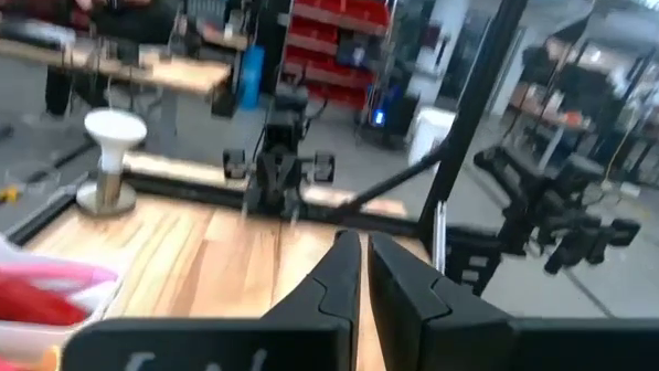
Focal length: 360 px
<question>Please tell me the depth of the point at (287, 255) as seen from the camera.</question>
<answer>About 0.68 m.</answer>
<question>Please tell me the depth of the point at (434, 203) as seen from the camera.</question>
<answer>About 0.82 m.</answer>
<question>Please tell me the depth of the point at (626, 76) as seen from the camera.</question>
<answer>About 3.83 m.</answer>
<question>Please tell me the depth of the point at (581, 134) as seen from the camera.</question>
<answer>About 4.08 m.</answer>
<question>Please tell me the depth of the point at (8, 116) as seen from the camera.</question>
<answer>About 2.65 m.</answer>
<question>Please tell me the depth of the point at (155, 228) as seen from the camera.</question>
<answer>About 0.66 m.</answer>
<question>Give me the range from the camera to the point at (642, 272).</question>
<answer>Its depth is about 2.93 m.</answer>
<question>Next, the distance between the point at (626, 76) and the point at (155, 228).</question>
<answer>Best guess: 4.94 m.</answer>
